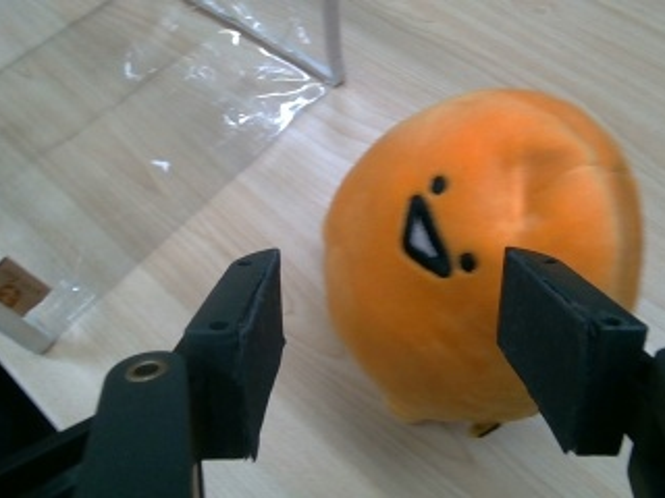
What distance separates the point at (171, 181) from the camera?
11.2 inches.

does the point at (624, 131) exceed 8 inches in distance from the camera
Yes.

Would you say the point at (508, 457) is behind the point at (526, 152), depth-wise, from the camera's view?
Yes.

